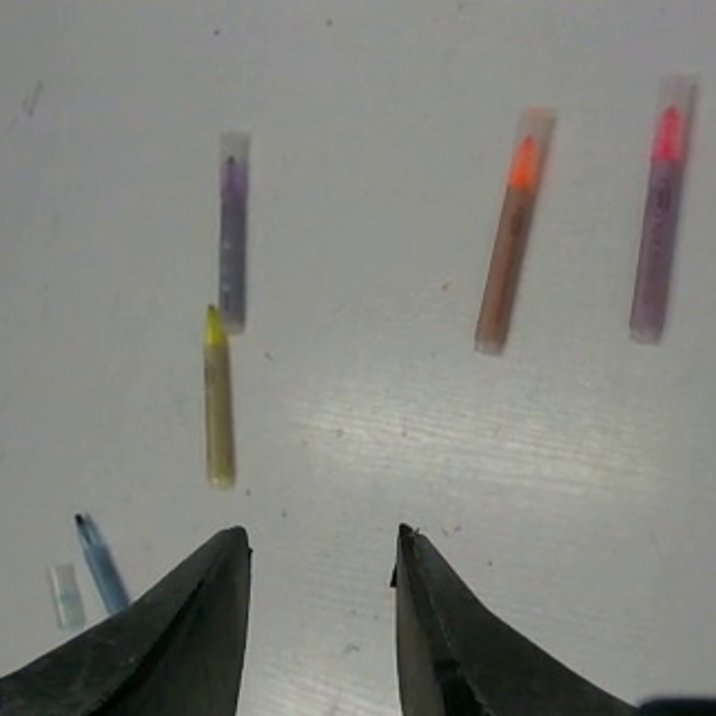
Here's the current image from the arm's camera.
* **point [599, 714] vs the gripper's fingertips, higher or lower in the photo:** lower
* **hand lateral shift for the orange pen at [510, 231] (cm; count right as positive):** 7.9
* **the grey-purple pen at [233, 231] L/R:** left
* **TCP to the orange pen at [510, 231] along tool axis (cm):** 26.3
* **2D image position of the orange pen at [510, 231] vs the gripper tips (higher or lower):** higher
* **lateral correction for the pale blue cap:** left
